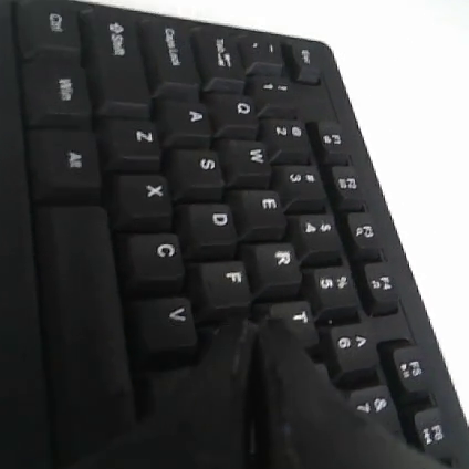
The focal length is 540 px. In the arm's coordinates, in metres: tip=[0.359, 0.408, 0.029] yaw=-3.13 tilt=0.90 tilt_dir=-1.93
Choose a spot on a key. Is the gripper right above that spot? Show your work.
Key: at (64, 169)
Spot straight below the gripper: (210, 403)
Gap right in the image ~ -0.045 m
Gap up in the image ~ 0.059 m
Image right, in the arm's axes = (cos(yaw), sin(yaw)) = (cos(-3.13), sin(-3.13)) = (-1.000, -0.012)
Image up, in the arm's axes = (-sin(yaw), cos(yaw)) = (0.012, -1.000)
Move = gap right * image right + gap up * image up = -0.045 * (-1.000, -0.012) + 0.059 * (0.012, -1.000) = (0.046, -0.058) m
Goal = tip + move = (0.359, 0.408) + (0.046, -0.058) = (0.405, 0.350) m
Length of the move = sqrt(0.046**2 + (-0.058)**2) = 0.074 m
Lined up (within 0.02 m)? 0.074 >= 0.02, so no
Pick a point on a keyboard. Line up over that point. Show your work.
Keyboard: at (160, 177)
Spot straight below the gripper: (210, 403)
Gap right in the image ~ -0.018 m
Gap up in the image ~ 0.064 m
Image right, in the arm's axes = (cos(yaw), sin(yaw)) = (cos(-3.13), sin(-3.13)) = (-1.000, -0.012)
Image up, in the arm's axes = (-sin(yaw), cos(yaw)) = (0.012, -1.000)
Move = gap right * image right + gap up * image up = -0.018 * (-1.000, -0.012) + 0.064 * (0.012, -1.000) = (0.019, -0.064) m
Goal = tip + move = (0.359, 0.408) + (0.019, -0.064) = (0.378, 0.344) m
Length of the move = sqrt(0.019**2 + (-0.064)**2) = 0.067 m
Already lined up (within 0.02 m)? 0.067 >= 0.02, so no
